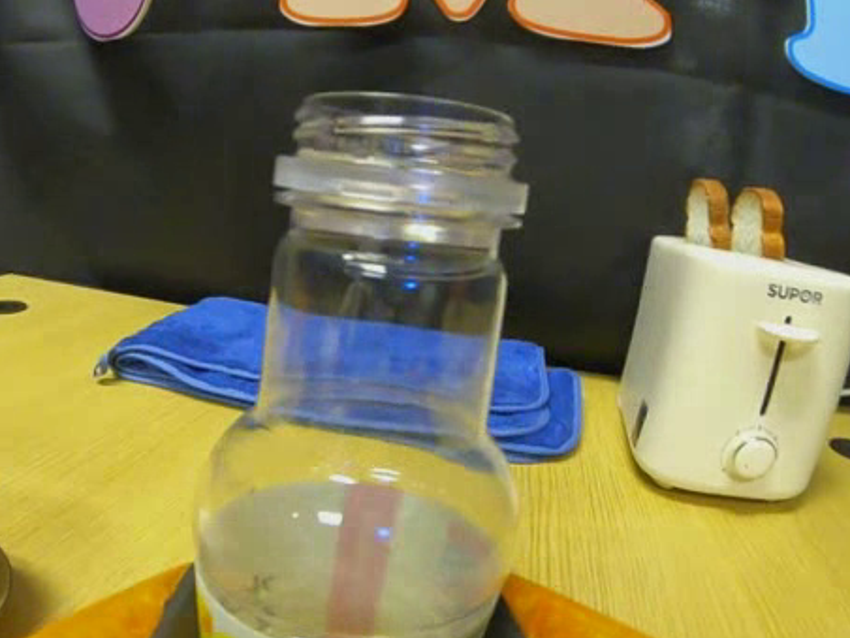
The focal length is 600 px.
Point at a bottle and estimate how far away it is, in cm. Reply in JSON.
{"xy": [356, 477], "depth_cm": 9.3}
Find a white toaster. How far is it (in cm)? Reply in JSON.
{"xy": [741, 341], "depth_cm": 28.2}
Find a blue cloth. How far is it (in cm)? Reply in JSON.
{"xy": [188, 354], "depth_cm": 44.3}
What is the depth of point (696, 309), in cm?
30.1
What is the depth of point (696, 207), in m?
0.39
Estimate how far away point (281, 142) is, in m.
0.58
